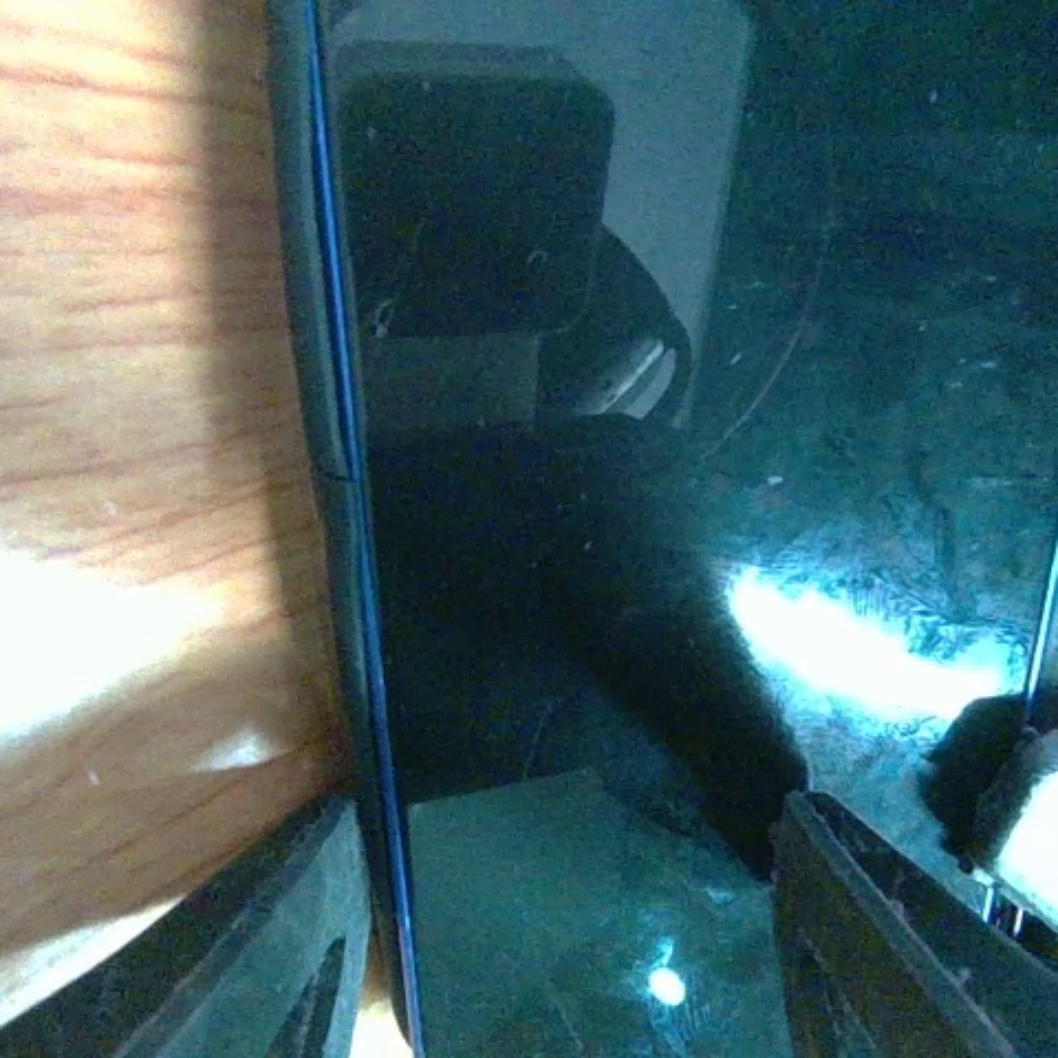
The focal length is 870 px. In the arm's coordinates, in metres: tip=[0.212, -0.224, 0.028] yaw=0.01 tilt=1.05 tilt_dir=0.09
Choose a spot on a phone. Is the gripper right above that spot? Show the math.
Phone: pixel (699, 303)
Where the gripper would land: (569, 847)
Offset right in the picture ≈ 0.009 m
Offset up in the picture ≈ 0.058 m
Picture right, in the arm's axes = (cos(yaw), sin(yaw)) = (cos(0.01), sin(0.01)) = (1.000, 0.010)
Picture up, in the arm's axes = (-sin(yaw), cos(yaw)) = (-0.010, 1.000)
Move = offset right * picture right + offset up * picture up = 0.009 * (1.000, 0.010) + 0.058 * (-0.010, 1.000) = (0.008, 0.058) m
Goal = tip + move = (0.212, -0.224) + (0.008, 0.058) = (0.220, -0.166) m
Distance to move = sqrt(0.008^2 + 0.058^2) = 0.059 m
Lined up (within 0.02 m)? 0.059 >= 0.02, so no
